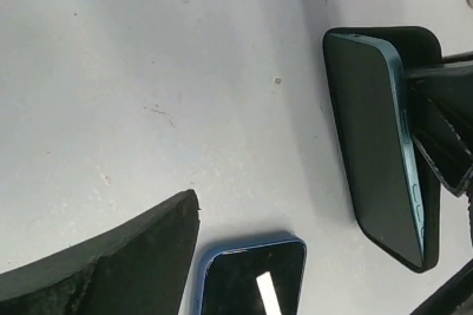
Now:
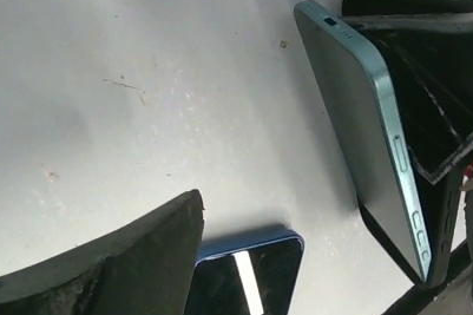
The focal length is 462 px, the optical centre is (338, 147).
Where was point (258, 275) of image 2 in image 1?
[268, 272]
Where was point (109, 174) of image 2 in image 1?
[147, 179]
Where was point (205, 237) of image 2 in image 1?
[222, 238]
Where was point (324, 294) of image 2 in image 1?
[332, 302]
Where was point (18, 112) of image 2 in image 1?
[85, 130]
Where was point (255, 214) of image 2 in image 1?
[263, 220]
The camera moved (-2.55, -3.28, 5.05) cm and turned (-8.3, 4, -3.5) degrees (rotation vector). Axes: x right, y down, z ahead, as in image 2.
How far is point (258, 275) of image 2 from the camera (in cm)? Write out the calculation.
Match in image 1: (268, 272)
Lens distortion: small
With the camera's turn undone = (268, 272) rotated by (8.3, -4, 3.5) degrees = (232, 198)
Parallax in y = 198 - 275 = -77 px
Pixels from centre = 198 - 147 = 51 px
Depth = (focal length * move down - pixels from centre * move ahead) / parallax = (462 * (-3.28) - 51 * 5.05) / (-77) = (-1515.36 - 257.55) / (-77) = -1772.91 / (-77) = 23.0 cm
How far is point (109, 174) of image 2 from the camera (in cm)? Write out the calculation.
Match in image 1: (147, 179)
Lens distortion: small
With the camera's turn undone = (147, 179) rotated by (8.3, -4, 3.5) degrees = (108, 99)
Parallax in y = 99 - 174 = -75 px
Pixels from centre = 99 - 147 = -48 px
Depth = (focal length * move down - pixels from centre * move ahead) / parallax = (462 * (-3.28) - (-48) * 5.05) / (-75) = (-1515.36 - (-242.4)) / (-75) = -1272.96 / (-75) = 17.0 cm
